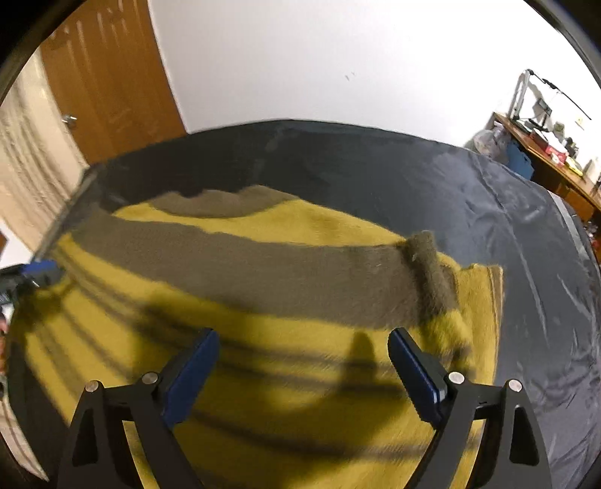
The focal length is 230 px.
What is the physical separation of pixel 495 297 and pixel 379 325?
0.089 meters

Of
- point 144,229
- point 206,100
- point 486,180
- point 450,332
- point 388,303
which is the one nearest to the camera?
point 450,332

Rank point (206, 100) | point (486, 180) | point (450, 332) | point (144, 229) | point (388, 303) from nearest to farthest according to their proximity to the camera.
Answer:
point (450, 332)
point (388, 303)
point (144, 229)
point (486, 180)
point (206, 100)

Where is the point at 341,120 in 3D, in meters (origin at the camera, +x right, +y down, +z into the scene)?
(0.227, -0.890, 1.236)

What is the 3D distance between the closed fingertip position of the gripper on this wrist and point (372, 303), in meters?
0.047

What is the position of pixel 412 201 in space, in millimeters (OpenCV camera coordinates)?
(124, -72, 239)

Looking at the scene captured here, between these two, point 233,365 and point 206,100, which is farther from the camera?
point 206,100

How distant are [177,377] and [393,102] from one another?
1.498 metres

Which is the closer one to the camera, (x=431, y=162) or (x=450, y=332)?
(x=450, y=332)

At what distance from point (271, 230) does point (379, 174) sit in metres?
0.165

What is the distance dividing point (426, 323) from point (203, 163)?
362mm

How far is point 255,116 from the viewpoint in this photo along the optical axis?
1292mm

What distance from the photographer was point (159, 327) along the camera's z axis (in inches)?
5.41

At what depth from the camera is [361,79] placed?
97.1cm

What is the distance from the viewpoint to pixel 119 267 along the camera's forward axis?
6.84 inches

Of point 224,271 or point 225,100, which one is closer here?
point 224,271

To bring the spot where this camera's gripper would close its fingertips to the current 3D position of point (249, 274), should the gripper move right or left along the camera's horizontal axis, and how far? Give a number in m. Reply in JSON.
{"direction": "left", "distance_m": 0.041}

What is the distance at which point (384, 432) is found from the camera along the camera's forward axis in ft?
0.311

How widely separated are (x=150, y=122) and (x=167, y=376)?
66.13 inches

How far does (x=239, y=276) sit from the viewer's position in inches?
6.36

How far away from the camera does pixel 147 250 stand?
0.182m

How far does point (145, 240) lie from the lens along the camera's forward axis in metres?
0.190

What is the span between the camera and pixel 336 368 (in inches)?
4.76

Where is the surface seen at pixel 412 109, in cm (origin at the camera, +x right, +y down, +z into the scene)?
(64.1, -91.9, 104.3)

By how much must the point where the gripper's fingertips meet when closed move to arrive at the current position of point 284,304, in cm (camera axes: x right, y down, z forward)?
(-1.4, -1.1, 1.8)

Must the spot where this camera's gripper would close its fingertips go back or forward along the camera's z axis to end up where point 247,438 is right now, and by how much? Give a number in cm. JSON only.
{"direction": "back", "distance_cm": 3.3}

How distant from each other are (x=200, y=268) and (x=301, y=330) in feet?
0.303
